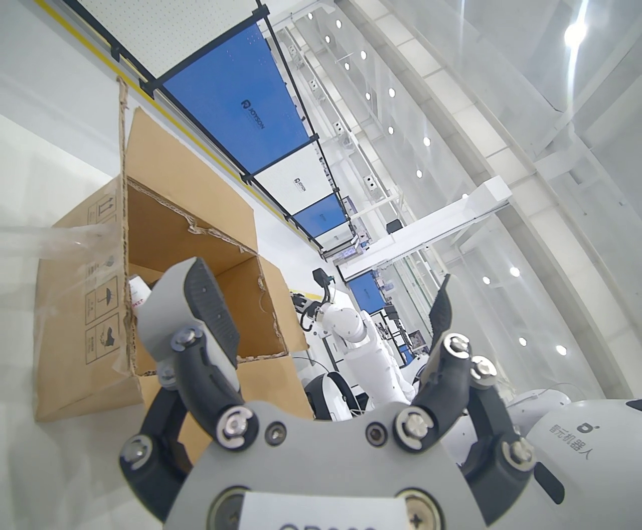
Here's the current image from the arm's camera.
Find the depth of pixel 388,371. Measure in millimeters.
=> 536
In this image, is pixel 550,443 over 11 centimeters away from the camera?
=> yes
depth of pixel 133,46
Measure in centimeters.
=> 159.7
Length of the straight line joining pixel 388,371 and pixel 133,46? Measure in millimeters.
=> 2641
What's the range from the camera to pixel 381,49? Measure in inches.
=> 209.5
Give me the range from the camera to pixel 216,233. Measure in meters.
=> 0.427
